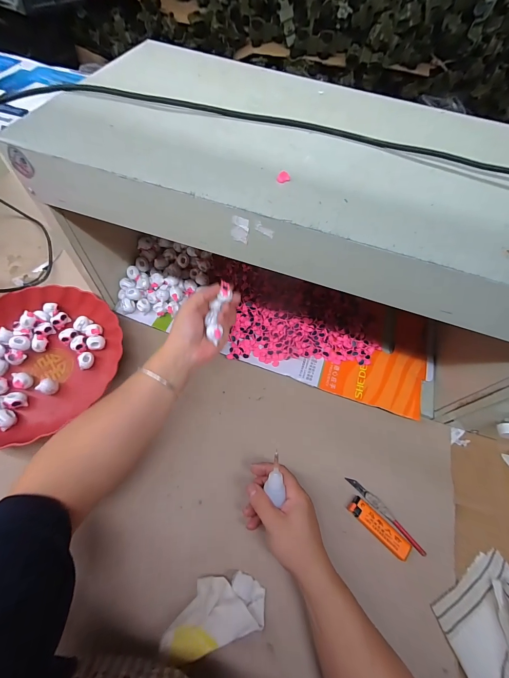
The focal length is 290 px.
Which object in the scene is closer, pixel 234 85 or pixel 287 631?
pixel 287 631

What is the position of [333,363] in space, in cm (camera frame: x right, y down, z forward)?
(13.1, 4.1, 47.8)

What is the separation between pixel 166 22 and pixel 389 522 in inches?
88.95

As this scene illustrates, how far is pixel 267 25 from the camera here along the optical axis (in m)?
1.341

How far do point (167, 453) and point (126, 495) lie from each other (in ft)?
0.216

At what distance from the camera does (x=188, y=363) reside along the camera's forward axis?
36.7cm

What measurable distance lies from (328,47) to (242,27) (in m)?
0.426

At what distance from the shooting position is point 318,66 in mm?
1305

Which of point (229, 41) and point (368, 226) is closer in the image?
point (368, 226)

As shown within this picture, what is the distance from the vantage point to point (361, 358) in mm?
482

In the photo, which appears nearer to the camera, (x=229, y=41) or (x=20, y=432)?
(x=20, y=432)

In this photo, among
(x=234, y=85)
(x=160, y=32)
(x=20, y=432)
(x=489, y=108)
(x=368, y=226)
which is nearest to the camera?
(x=368, y=226)

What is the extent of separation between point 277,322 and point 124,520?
13.77 inches

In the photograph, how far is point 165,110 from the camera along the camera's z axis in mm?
317

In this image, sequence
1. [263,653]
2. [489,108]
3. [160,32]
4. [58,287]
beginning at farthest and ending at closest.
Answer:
[160,32]
[489,108]
[58,287]
[263,653]

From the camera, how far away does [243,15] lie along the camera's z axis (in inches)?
53.76

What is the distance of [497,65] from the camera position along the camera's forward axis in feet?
4.021

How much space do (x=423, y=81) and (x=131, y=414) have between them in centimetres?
178.5

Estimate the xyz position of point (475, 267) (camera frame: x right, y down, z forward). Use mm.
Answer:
(179, -57, 234)

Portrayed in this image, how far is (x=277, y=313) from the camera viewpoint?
0.500 m

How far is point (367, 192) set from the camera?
10.76 inches

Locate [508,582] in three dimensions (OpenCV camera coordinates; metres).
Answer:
(0.311, 0.298, 0.353)

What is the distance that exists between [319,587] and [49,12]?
2345mm
